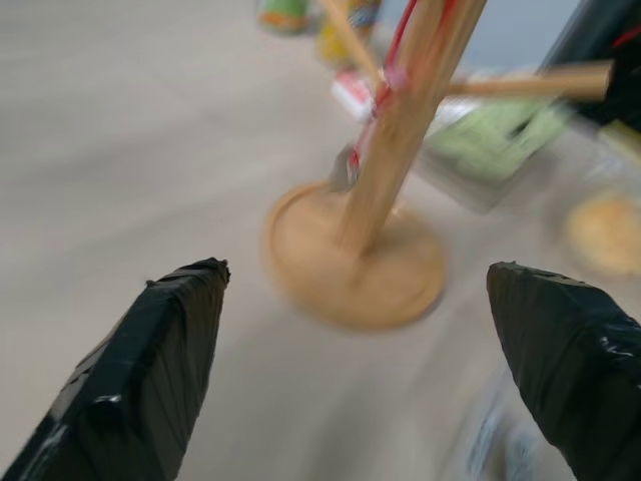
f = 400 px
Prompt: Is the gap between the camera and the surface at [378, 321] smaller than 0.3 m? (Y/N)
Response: Y.

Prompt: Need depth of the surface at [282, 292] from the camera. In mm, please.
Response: 250 mm.

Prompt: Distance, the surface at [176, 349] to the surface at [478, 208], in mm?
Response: My estimate is 323 mm.

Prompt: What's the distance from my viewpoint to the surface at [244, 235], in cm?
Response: The camera is 27.6 cm from the surface at [244, 235].

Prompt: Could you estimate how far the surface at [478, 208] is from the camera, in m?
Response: It's about 0.342 m away.

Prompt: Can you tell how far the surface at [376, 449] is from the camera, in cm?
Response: Looks like 19.4 cm.

